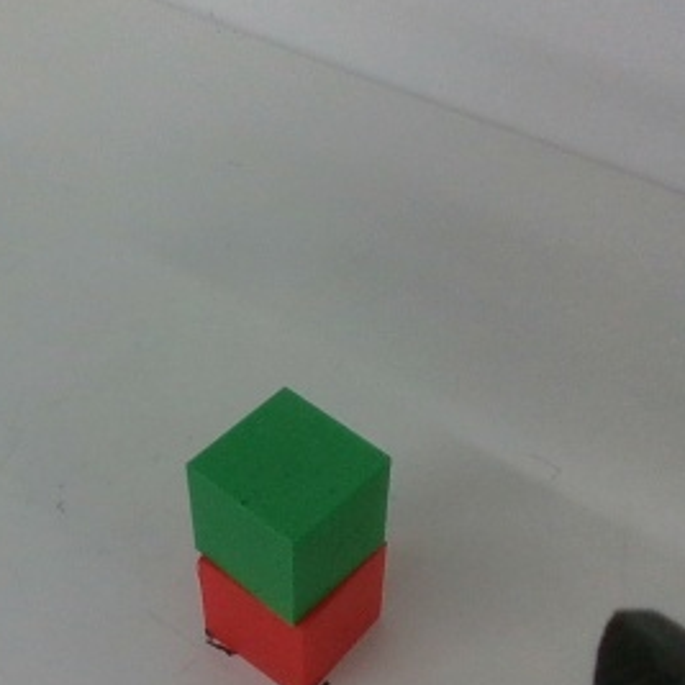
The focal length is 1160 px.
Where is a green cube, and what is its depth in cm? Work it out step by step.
Pixel: (288, 478)
Edge pixels: (217, 442), (362, 560)
Span in pixels = √((362 - 217)² + (560 - 442)²) = 187 px
True span ≈ 6.8 cm
Depth = focal length × true span / span in pixels = 1160 × 6.8 / 187 = 42.2 cm
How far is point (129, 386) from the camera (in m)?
0.562
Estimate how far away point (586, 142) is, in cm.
64.0
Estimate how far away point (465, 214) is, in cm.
62.7
